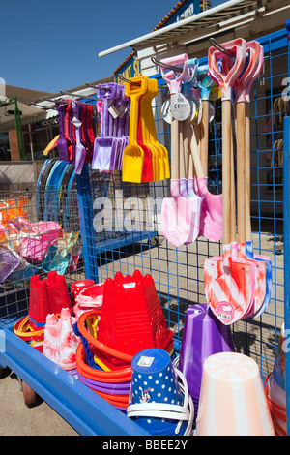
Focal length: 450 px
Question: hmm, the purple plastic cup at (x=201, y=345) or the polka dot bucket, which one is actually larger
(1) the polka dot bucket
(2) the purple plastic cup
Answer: 2

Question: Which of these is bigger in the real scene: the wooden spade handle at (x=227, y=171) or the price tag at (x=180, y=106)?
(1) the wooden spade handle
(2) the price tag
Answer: 1

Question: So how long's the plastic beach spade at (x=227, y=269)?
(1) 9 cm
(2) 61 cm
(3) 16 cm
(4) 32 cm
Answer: 2

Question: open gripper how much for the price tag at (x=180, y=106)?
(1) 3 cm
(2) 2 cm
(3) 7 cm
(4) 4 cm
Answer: 4

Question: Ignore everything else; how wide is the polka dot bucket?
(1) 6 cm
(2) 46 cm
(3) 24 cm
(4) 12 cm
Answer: 4

